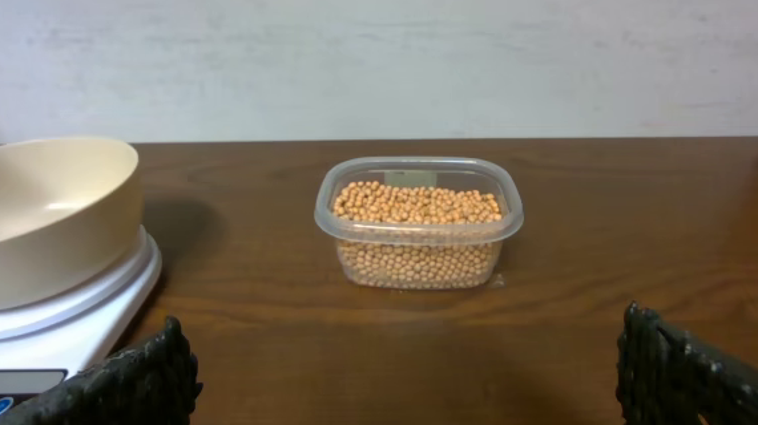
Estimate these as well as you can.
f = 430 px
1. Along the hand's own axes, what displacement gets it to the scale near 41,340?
left 23.3 centimeters, then down 12.5 centimeters, then forward 14.4 centimeters
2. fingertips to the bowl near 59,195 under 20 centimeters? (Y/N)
N
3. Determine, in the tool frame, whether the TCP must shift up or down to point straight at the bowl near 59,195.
down
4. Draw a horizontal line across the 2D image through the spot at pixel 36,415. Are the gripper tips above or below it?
above
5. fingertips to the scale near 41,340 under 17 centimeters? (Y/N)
N
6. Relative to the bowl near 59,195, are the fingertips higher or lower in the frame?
lower
